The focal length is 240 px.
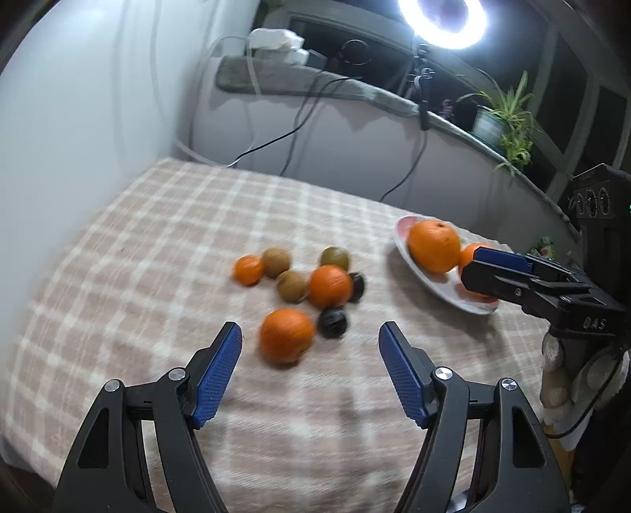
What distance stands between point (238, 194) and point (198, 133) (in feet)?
0.957

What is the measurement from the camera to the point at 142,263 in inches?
7.42

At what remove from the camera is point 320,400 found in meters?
0.148

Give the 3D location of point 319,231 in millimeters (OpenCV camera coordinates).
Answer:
(10, -38, 296)

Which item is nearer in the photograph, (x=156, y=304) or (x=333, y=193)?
(x=156, y=304)

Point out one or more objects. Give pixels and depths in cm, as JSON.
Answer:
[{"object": "potted plant", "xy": [497, 118], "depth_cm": 43.4}, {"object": "checked tablecloth", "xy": [157, 245], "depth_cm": 21.0}]

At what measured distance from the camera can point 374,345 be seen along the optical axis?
0.635ft

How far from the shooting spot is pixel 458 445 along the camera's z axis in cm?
3.9

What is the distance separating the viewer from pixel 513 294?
10.2 centimetres

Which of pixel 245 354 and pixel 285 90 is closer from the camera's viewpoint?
pixel 245 354

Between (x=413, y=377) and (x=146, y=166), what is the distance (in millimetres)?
434

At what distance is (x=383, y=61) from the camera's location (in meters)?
1.051

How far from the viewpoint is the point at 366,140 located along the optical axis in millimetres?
476

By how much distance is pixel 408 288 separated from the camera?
0.864 feet

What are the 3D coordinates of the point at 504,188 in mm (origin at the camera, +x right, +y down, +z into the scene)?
(570, -218, 521)

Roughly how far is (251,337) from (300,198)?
0.226m

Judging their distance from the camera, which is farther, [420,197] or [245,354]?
[420,197]

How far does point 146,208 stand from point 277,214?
0.556 feet
